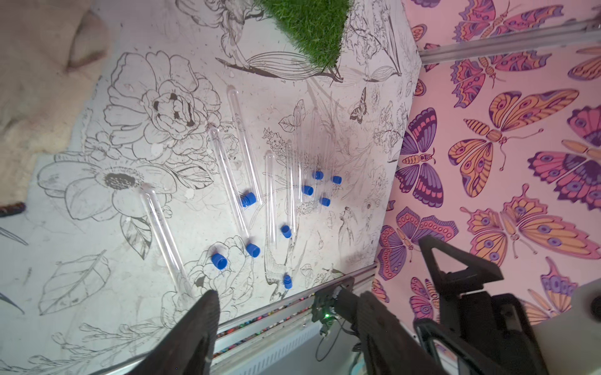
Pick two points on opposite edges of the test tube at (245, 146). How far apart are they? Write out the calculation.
True size ≈ 16.1 cm
Edge pixels: (230, 85), (260, 204)
Apparent size = √((260 − 230)² + (204 − 85)²) = 123 px
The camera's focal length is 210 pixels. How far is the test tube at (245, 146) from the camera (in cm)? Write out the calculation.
Distance = focal length × true size ÷ apparent size = 210 × 16.1 ÷ 123 = 27.5 cm
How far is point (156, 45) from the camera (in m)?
0.20
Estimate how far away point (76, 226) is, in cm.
18.3
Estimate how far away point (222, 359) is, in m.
0.33
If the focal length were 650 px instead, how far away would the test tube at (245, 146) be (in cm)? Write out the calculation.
Distance = focal length × true size ÷ apparent size = 650 × 16.1 ÷ 123 = 85.1 cm
